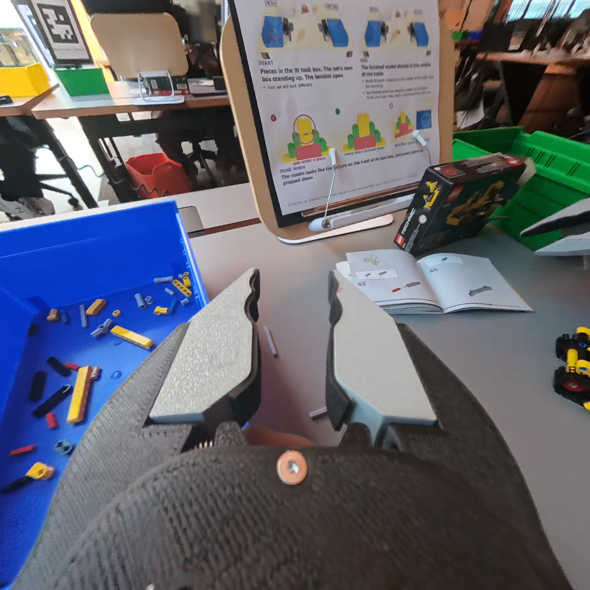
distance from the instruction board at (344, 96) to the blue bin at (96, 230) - 332 millimeters
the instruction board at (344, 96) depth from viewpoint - 303 millimeters
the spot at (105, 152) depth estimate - 1527 millimeters
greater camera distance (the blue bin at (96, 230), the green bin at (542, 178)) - the green bin
